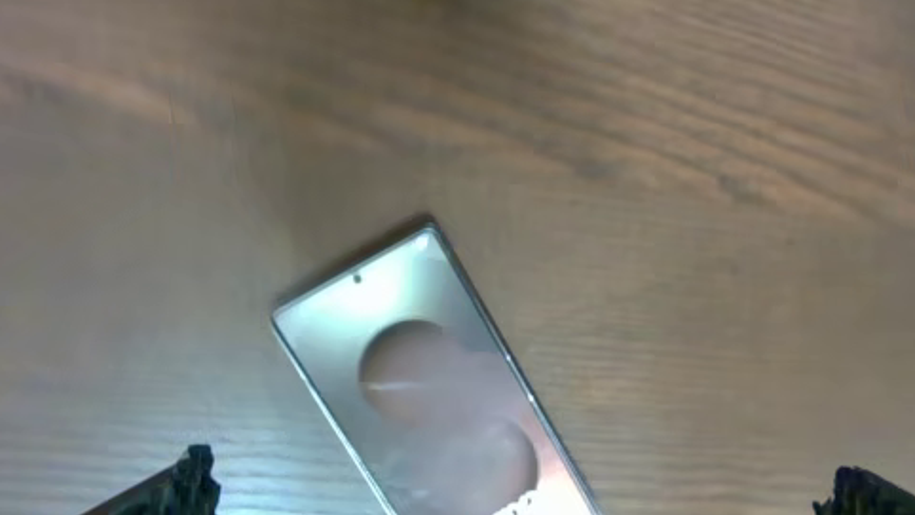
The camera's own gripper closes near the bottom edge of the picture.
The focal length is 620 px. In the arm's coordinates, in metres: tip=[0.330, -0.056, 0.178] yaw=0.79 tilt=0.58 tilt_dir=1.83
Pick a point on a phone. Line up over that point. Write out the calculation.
Phone: at (388, 333)
Where the gripper would land: (406, 375)
Offset right in the picture ≈ -0.008 m
Offset up in the picture ≈ 0.018 m
Picture right, in the arm's axes = (cos(yaw), sin(yaw)) = (cos(0.79), sin(0.79)) = (0.704, 0.710)
Picture up, in the arm's axes = (-sin(yaw), cos(yaw)) = (-0.710, 0.704)
Move = offset right × picture right + offset up × picture up = -0.008 × (0.704, 0.710) + 0.018 × (-0.710, 0.704) = (-0.018, 0.007) m
Goal = tip + move = (0.330, -0.056) + (-0.018, 0.007) = (0.312, -0.049) m
Distance to move = √((-0.018)² + 0.007²) = 0.019 m
Already lined up (within 0.02 m)? 0.019 < 0.02, so yes
